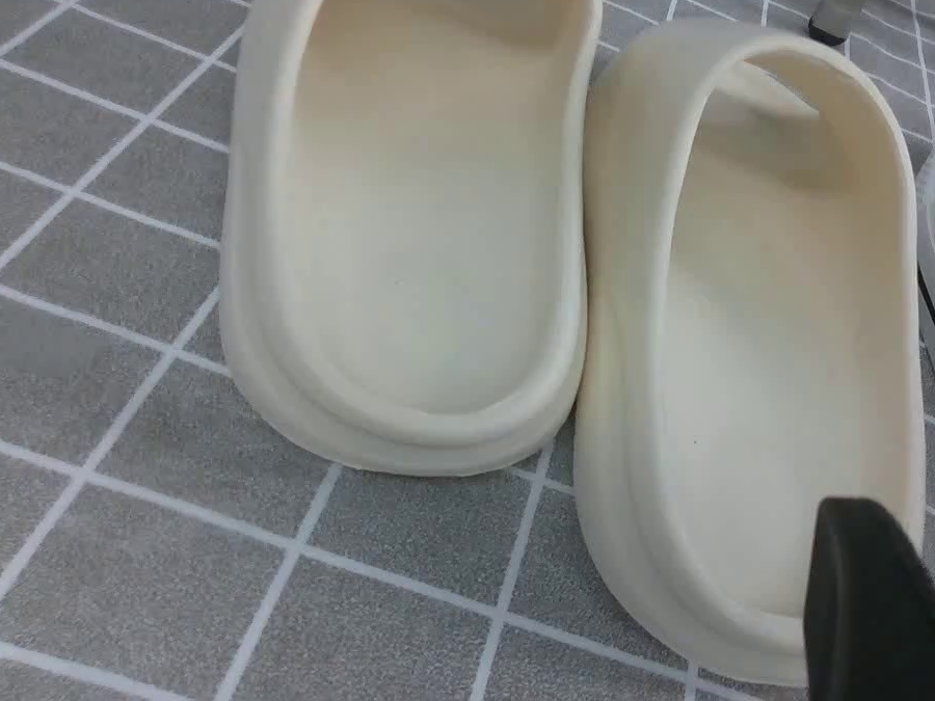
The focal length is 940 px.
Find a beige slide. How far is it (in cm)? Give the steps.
Pixel: (748, 411)
Opposite edges: (588, 352), (917, 352)
Size in pixels = 917 - 588 = 329 px
Actual size ≈ 9.8 cm
Distance from the camera = focal length × actual size / size in pixels = 940 × 9.8 / 329 = 28.0 cm
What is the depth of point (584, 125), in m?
0.29
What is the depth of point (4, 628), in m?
0.18
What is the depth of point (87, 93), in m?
0.29
